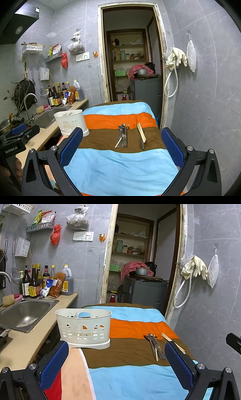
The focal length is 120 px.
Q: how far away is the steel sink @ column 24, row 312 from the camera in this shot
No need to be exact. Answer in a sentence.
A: I'd estimate 65 cm.
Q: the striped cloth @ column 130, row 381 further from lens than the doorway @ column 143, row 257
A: No
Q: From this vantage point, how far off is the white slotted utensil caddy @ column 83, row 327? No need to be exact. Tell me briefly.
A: About 34 cm from the camera.
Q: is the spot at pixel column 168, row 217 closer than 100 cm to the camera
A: No
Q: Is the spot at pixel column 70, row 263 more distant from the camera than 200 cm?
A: No
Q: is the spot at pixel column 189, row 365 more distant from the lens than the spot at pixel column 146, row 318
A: No
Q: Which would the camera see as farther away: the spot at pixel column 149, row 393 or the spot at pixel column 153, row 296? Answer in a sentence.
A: The farther one is the spot at pixel column 153, row 296.
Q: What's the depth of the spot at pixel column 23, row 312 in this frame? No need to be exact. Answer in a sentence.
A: It's roughly 64 cm from the lens.
